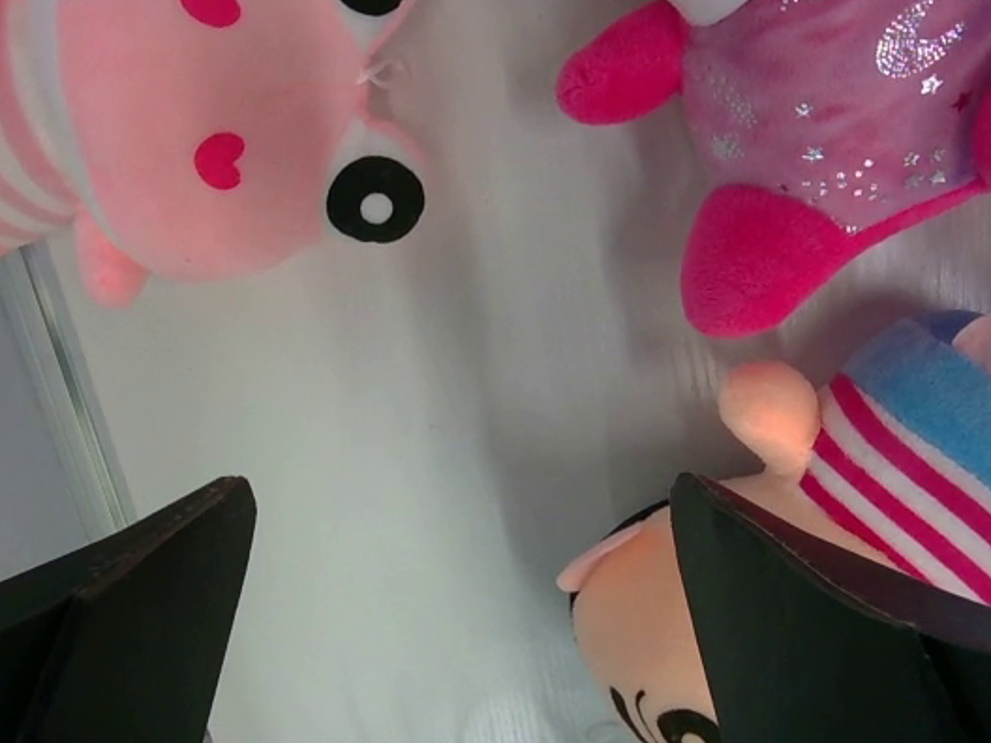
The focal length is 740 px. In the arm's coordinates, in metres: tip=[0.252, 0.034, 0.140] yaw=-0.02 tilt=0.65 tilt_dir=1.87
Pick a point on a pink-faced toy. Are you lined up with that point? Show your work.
Pink-faced toy: pixel (909, 464)
Spot straight below the gripper: (541, 370)
Offset right in the picture: about 0.101 m
Offset up in the picture: about -0.006 m
Picture right, in the arm's axes = (cos(yaw), sin(yaw)) = (cos(-0.02), sin(-0.02)) = (1.000, -0.020)
Picture up, in the arm's axes = (-sin(yaw), cos(yaw)) = (0.020, 1.000)
Move = offset right * picture right + offset up * picture up = 0.101 * (1.000, -0.020) + (-0.006) * (0.020, 1.000) = (0.101, -0.008) m
Goal = tip + move = (0.252, 0.034) + (0.101, -0.008) = (0.353, 0.026) m
Length of the move = sqrt(0.101^2 + (-0.008)^2) = 0.101 m
Lined up (within 0.02 m)? 0.101 >= 0.02, so no
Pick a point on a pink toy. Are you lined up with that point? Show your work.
Pink toy: pixel (164, 104)
Spot straight below the gripper: (541, 370)
Offset right in the picture: about -0.085 m
Offset up in the picture: about 0.082 m
Picture right, in the arm's axes = (cos(yaw), sin(yaw)) = (cos(-0.02), sin(-0.02)) = (1.000, -0.020)
Picture up, in the arm's axes = (-sin(yaw), cos(yaw)) = (0.020, 1.000)
Move = offset right * picture right + offset up * picture up = -0.085 * (1.000, -0.020) + 0.082 * (0.020, 1.000) = (-0.083, 0.084) m
Goal = tip + move = (0.252, 0.034) + (-0.083, 0.084) = (0.169, 0.118) m
Length of the move = sqrt((-0.083)^2 + 0.084^2) = 0.118 m
Lined up (within 0.02 m)? 0.118 >= 0.02, so no
